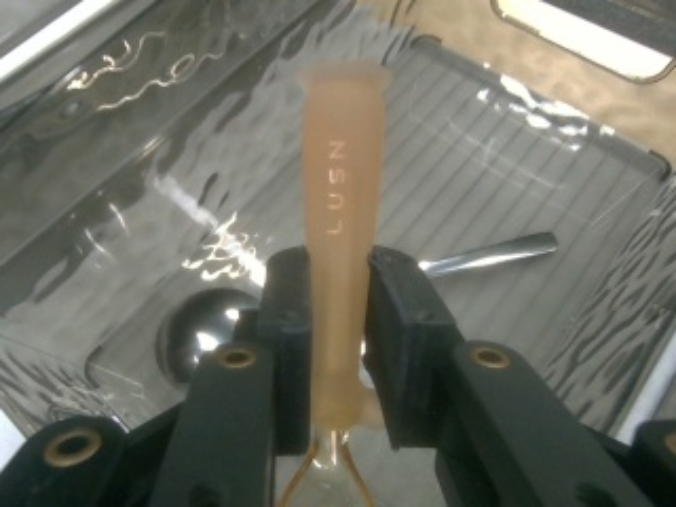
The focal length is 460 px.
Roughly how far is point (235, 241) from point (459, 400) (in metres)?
0.162

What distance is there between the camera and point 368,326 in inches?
3.55

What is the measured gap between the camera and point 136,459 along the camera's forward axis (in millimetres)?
58

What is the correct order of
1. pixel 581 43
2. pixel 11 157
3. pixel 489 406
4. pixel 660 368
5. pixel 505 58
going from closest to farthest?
pixel 489 406, pixel 660 368, pixel 11 157, pixel 581 43, pixel 505 58

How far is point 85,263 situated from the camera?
150 mm

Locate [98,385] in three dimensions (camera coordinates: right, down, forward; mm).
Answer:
(-101, 55, 183)

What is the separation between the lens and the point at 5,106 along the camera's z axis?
9.54 inches

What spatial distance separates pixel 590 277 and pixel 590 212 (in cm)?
3.4

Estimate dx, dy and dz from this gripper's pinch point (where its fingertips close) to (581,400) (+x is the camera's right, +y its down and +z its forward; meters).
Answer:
(0.072, 0.036, 0.027)

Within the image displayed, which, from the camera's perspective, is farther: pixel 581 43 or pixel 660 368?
pixel 581 43

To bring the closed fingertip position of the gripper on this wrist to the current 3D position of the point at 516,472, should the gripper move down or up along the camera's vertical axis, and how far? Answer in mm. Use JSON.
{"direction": "down", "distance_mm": 17}

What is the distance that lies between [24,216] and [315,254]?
5.83 inches

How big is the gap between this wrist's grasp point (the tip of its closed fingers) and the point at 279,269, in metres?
0.025

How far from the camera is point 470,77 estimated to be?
0.259 metres

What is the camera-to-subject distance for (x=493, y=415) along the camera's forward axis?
0.191 feet

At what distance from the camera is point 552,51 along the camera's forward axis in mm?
235

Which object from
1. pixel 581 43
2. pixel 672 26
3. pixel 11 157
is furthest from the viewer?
pixel 581 43

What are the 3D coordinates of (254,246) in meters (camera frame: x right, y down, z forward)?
(-0.039, -0.004, 0.212)

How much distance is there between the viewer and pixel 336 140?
0.081 metres

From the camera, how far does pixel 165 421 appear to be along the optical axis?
6.5 centimetres

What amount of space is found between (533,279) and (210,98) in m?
0.155

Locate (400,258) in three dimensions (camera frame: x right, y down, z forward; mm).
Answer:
(12, 1, 93)

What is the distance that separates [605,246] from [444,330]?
17.8cm

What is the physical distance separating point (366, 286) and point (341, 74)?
0.040 metres

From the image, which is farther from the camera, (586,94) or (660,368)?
(586,94)

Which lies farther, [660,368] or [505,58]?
[505,58]

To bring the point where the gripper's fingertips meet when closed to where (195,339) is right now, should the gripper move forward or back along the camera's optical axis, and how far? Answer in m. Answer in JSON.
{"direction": "forward", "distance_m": 0.063}
